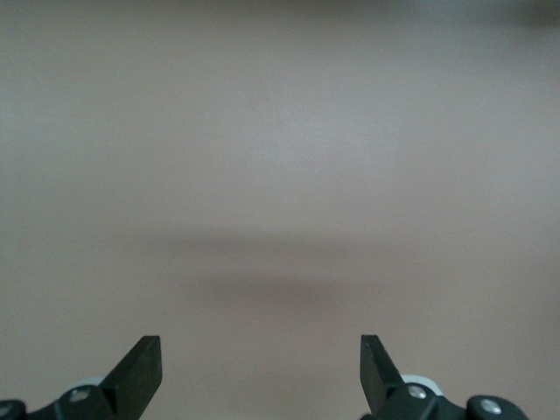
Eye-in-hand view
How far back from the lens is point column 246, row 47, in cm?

about 53.2 centimeters

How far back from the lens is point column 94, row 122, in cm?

about 54.5 centimeters

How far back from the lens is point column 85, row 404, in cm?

about 10.0 centimeters

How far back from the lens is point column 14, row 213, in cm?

about 56.0 centimeters

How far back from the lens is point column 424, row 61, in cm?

about 53.1 centimeters

